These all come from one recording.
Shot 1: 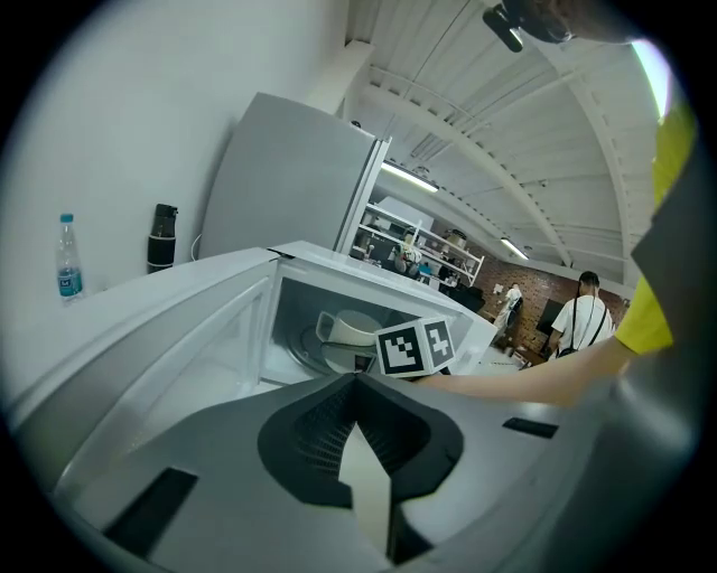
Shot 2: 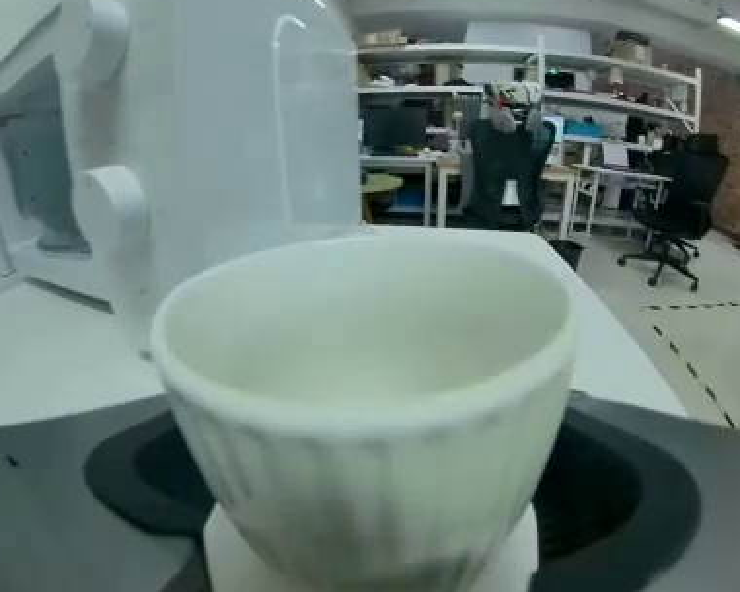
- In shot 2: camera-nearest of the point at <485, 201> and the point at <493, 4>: the point at <485, 201>
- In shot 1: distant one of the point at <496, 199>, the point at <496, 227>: the point at <496, 227>
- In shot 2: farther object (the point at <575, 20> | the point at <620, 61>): the point at <575, 20>
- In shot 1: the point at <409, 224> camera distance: 11ft
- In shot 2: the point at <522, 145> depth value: 5ft
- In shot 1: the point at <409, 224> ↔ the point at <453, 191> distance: 5ft
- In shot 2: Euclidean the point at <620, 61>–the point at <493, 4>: 5ft
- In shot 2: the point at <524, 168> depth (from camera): 5ft
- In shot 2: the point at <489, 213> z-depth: 6ft
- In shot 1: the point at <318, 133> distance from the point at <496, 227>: 18ft
